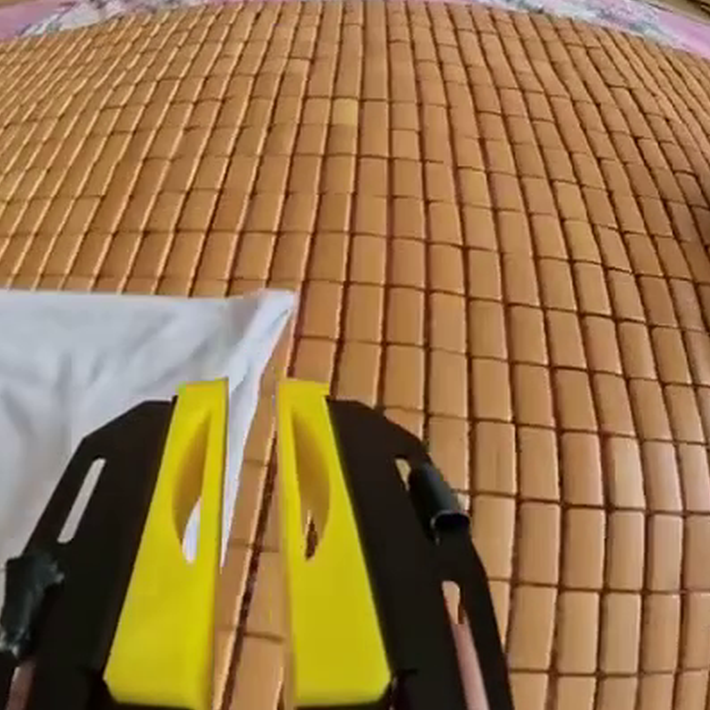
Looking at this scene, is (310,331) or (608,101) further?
(608,101)

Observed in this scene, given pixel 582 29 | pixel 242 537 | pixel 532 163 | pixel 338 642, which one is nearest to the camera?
pixel 338 642

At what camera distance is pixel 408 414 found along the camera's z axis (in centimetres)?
27.8

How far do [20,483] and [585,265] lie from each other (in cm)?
39.4

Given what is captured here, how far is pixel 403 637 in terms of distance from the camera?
64mm

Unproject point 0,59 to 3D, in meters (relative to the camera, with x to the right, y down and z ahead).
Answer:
(-0.485, -0.445, 0.534)

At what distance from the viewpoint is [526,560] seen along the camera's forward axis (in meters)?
0.242

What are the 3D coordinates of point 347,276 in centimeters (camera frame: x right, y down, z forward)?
(-0.4, -5.2, 33.3)

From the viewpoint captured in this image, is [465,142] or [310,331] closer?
[310,331]

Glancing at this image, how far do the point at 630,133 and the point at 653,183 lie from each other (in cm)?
7.2

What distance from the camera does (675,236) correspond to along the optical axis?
1.205ft

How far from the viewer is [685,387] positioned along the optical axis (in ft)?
0.976

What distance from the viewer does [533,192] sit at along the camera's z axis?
380 millimetres

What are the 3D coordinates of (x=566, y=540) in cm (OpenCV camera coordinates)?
(11.5, 9.5, 24.8)

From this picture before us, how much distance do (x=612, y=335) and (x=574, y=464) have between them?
0.097 meters

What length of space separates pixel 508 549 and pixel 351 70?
443 mm

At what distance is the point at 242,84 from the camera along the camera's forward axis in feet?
1.466

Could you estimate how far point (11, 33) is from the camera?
58.8 cm

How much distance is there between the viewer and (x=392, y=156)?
39.1 cm

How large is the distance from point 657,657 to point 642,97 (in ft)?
1.696

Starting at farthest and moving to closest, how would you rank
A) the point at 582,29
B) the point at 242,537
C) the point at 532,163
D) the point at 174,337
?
1. the point at 582,29
2. the point at 532,163
3. the point at 174,337
4. the point at 242,537

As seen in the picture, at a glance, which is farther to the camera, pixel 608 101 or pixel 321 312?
pixel 608 101

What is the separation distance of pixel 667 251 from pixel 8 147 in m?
0.618
